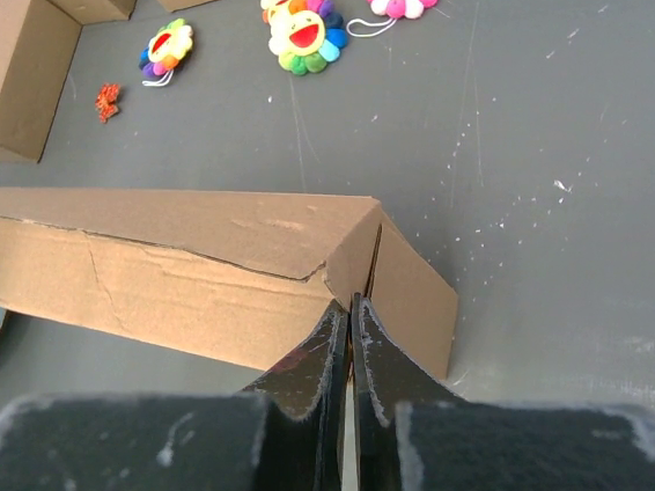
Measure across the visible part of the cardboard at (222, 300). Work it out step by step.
True size ≈ 6.9 cm
Opposite edges: (220, 360), (227, 192)
Apparent size = √((227 − 220)² + (360 − 192)²) = 168 px
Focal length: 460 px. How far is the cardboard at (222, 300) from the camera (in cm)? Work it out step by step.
Depth = focal length × true size / apparent size = 460 × 6.9 / 168 = 18.9 cm
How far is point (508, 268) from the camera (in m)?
0.323
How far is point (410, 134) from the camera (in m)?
0.372
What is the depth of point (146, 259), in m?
0.201
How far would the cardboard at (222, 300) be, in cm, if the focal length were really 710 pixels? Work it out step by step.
Depth = focal length × true size / apparent size = 710 × 6.9 / 168 = 29.2 cm
